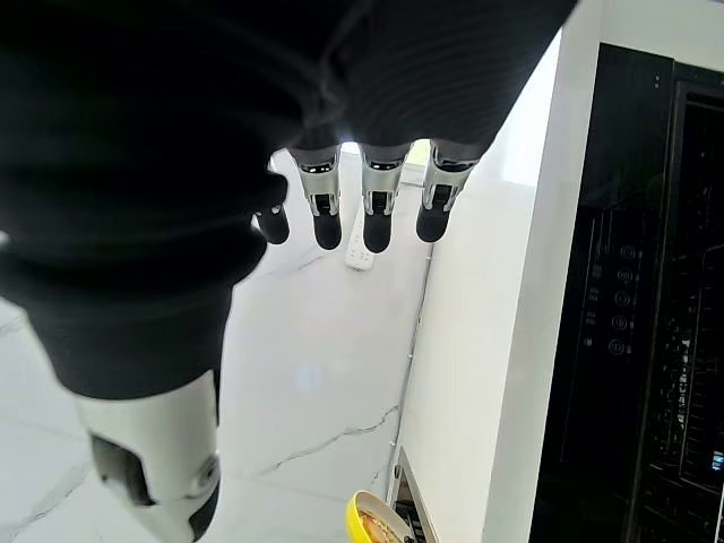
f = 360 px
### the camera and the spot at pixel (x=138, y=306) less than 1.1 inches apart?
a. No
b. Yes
a

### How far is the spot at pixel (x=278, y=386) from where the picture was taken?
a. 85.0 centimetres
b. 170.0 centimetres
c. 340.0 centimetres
a

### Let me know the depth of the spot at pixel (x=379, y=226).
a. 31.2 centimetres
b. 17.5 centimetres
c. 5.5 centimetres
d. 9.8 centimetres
b

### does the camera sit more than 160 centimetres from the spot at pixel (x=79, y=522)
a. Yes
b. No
b

